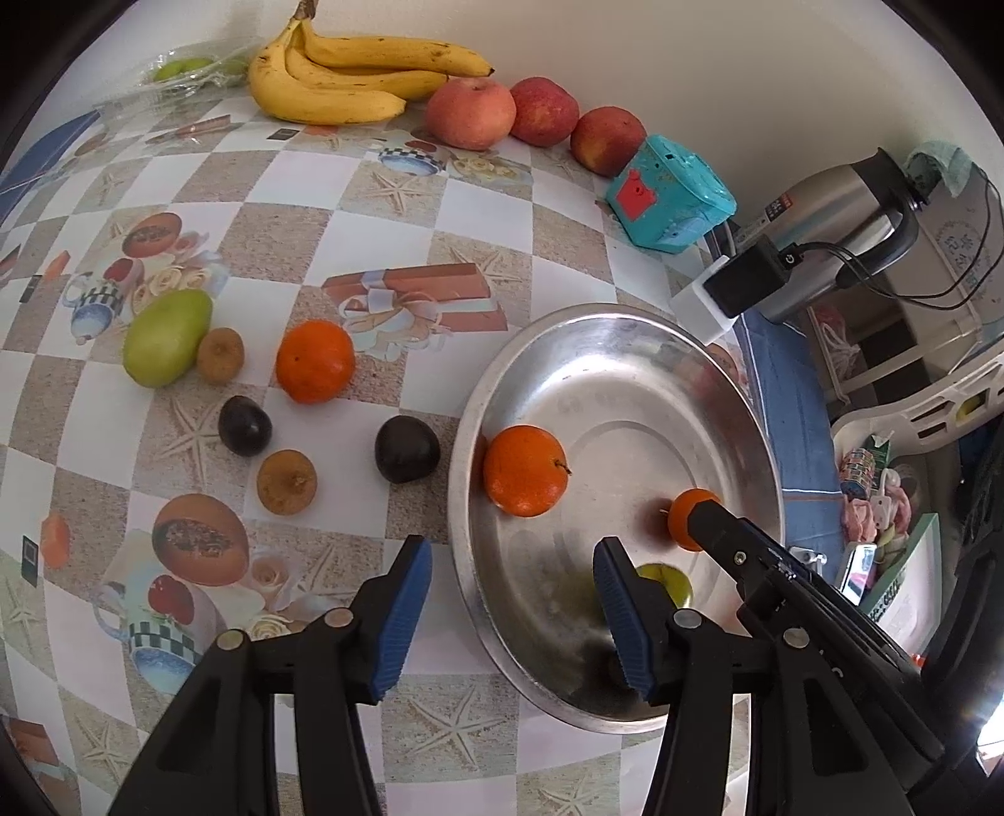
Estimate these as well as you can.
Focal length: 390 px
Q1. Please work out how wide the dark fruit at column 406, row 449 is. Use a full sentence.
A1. To fit around the dark fruit at column 406, row 449, the fingers should spread 2.7 centimetres.

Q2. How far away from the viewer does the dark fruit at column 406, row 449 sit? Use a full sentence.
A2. Looking through the camera, the dark fruit at column 406, row 449 is about 15.3 centimetres away.

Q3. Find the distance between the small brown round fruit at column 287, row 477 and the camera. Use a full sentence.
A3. The distance between the lens and the small brown round fruit at column 287, row 477 is 13.1 centimetres.

